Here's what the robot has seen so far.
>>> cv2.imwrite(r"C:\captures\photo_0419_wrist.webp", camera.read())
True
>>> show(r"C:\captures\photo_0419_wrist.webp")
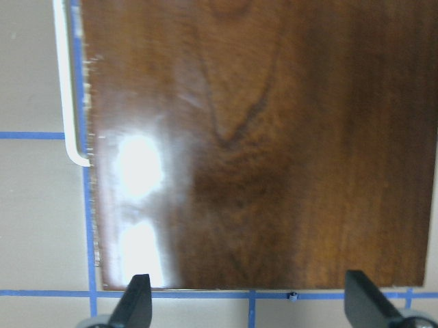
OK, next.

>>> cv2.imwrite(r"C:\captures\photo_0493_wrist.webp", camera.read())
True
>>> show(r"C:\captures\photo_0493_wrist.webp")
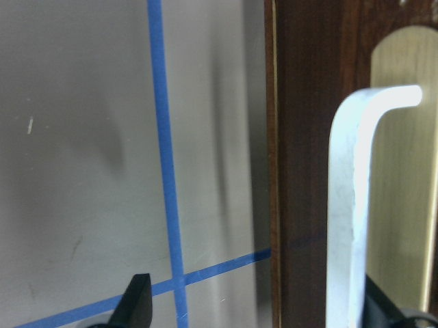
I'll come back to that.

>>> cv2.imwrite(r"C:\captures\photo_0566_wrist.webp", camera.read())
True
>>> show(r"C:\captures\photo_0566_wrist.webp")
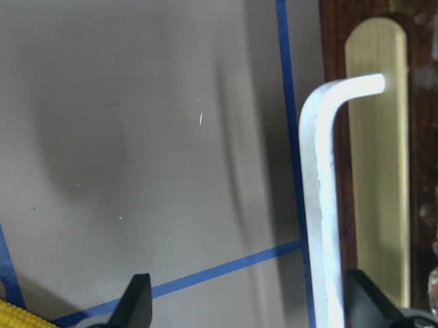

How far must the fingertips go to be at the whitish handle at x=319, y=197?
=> 6.2 centimeters
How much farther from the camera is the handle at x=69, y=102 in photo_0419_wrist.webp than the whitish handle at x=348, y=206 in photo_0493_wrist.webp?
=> 16.3 centimeters
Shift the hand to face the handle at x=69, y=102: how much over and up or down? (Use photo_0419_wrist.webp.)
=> 14.9 centimeters left / 9.9 centimeters up
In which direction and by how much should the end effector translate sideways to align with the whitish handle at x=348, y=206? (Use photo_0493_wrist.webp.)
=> 3.7 centimeters right
